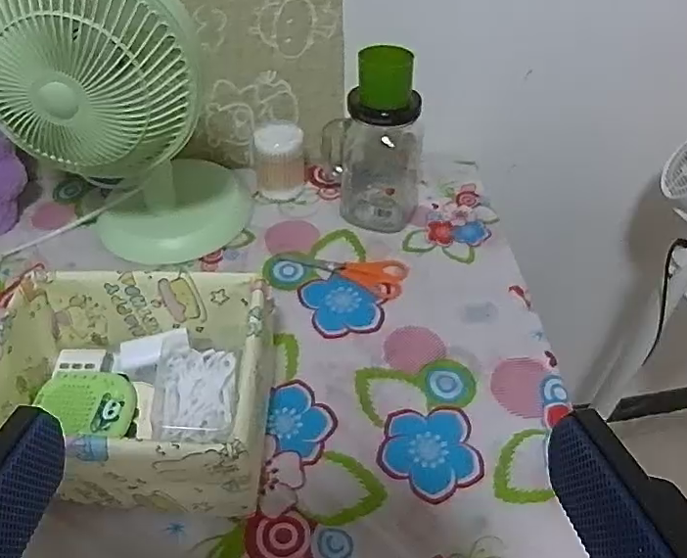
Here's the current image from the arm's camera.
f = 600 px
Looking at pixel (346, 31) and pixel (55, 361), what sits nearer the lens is pixel (55, 361).
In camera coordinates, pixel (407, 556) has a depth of 38.0 centimetres.
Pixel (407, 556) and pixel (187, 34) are 40.5 centimetres apart.
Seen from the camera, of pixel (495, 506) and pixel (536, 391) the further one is pixel (536, 391).
